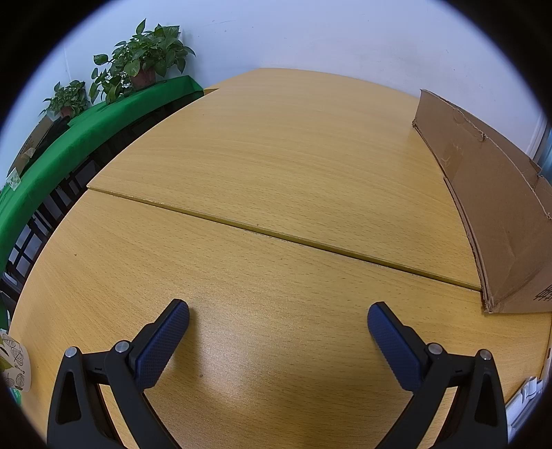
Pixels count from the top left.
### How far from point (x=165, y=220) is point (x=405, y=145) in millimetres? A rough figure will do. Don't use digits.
two hundred ninety-eight millimetres

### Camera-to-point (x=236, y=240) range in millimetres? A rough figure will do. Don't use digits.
one hundred thirty-nine millimetres

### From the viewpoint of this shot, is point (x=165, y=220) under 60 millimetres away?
no

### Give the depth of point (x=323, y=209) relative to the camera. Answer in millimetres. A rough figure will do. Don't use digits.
one hundred fifty-five millimetres

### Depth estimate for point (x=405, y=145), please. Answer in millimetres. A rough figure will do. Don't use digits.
two hundred thirty-one millimetres

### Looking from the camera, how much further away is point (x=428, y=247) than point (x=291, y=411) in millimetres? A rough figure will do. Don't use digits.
fifty-five millimetres

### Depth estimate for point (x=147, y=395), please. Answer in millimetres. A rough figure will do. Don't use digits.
seventy-eight millimetres

